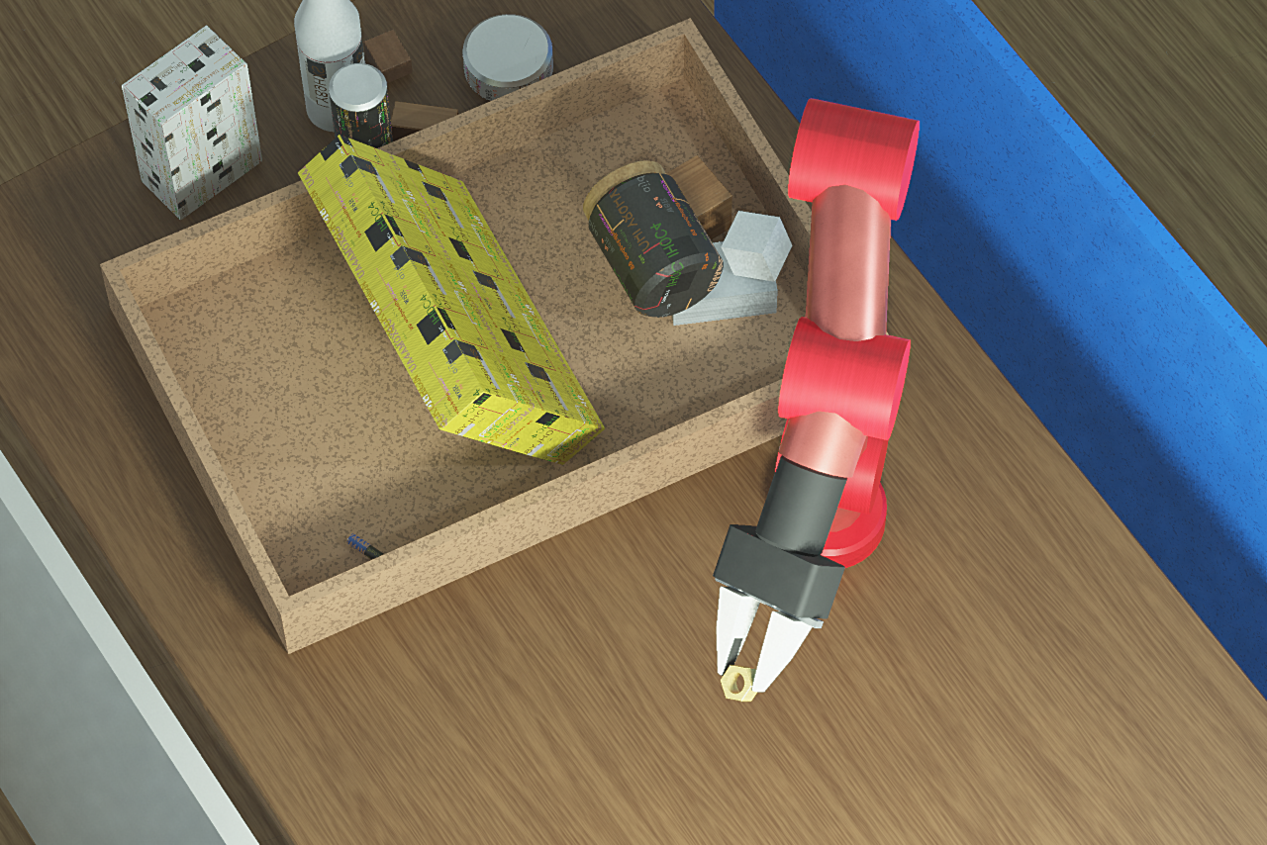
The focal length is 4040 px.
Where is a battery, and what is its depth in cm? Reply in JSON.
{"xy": [363, 547], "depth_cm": 357.7}
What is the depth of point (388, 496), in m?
3.614
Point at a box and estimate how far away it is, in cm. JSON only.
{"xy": [193, 122], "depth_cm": 366.3}
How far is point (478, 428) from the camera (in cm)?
350.0
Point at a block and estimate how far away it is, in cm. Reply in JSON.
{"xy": [388, 55], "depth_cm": 382.9}
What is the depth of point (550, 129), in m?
3.800
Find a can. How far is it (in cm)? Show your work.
Position in the image: (506, 55)
Endpoints: (464, 70), (547, 35)
Apparent size = √((547 - 464)² + (70 - 35)²) = 90 px
True size ≈ 8.6 cm
Distance = focal length × true size / apparent size = 4040 × 8.6 / 90 = 386.0 cm
